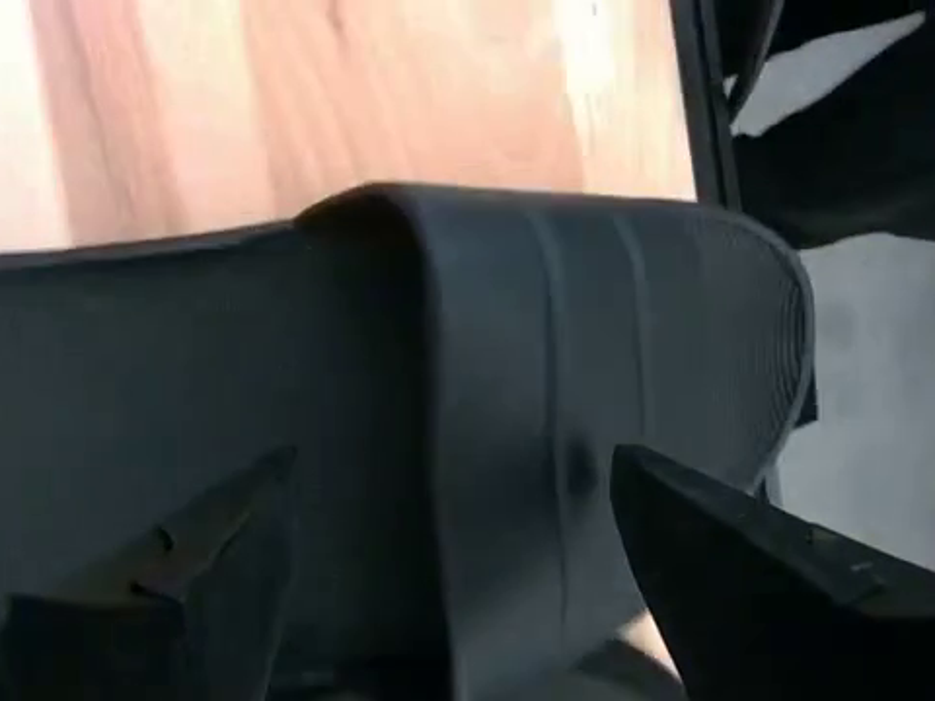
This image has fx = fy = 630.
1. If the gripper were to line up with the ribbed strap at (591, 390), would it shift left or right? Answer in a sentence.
With the gripper as reference, the ribbed strap at (591, 390) sits to the right.
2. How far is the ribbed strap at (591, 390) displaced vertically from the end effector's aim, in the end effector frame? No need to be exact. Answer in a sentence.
In the wrist camera image, the vertical offset of the ribbed strap at (591, 390) from the gripper's pointing line is 1 centimeter up.
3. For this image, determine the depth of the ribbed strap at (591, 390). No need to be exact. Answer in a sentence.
Looking through the camera, the ribbed strap at (591, 390) is about 12 centimeters away.
